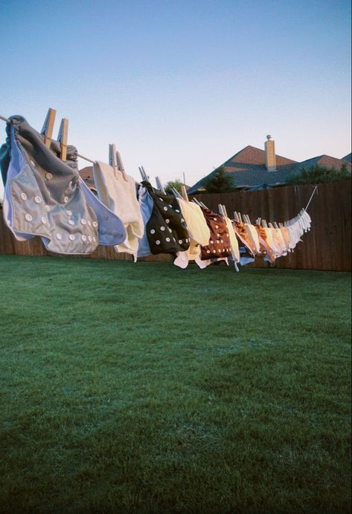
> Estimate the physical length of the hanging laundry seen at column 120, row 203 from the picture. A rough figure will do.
It measures roughly 33 cm.
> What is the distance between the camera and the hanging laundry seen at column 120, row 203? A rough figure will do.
I'd say 219 cm.
